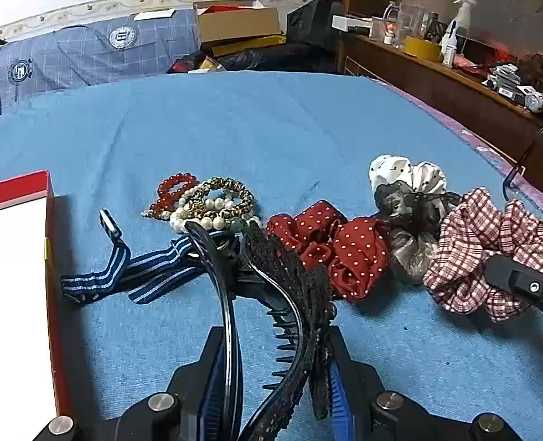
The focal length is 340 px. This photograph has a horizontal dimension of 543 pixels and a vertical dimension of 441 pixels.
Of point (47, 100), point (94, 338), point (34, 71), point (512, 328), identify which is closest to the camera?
point (94, 338)

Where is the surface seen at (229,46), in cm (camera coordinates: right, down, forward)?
(-17.8, -74.0, 130.1)

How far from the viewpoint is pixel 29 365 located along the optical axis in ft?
0.498

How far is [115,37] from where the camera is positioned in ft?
4.516

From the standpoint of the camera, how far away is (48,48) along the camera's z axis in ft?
4.271

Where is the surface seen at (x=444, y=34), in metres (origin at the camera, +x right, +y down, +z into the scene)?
(0.523, -0.583, 0.831)

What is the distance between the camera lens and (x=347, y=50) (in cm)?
132.4

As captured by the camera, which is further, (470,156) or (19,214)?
(470,156)

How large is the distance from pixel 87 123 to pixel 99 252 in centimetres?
31.3

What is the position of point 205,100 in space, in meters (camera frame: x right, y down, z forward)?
(-0.110, -0.200, 0.535)

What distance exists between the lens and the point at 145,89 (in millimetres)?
592

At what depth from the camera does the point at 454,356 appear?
0.188 m

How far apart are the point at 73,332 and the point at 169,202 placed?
0.149 metres

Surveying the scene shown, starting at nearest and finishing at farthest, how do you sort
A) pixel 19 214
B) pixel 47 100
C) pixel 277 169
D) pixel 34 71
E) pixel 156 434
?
1. pixel 156 434
2. pixel 19 214
3. pixel 277 169
4. pixel 47 100
5. pixel 34 71

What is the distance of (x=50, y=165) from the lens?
13.75 inches

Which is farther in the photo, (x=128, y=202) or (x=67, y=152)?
(x=67, y=152)

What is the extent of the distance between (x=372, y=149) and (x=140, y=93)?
0.422 meters

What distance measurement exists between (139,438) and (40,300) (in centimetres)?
18.6

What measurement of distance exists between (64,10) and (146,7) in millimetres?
495

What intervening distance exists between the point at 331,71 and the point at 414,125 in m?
1.074

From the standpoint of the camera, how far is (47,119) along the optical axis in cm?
47.6

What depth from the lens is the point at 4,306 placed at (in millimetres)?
180

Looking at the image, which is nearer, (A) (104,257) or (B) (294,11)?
(A) (104,257)
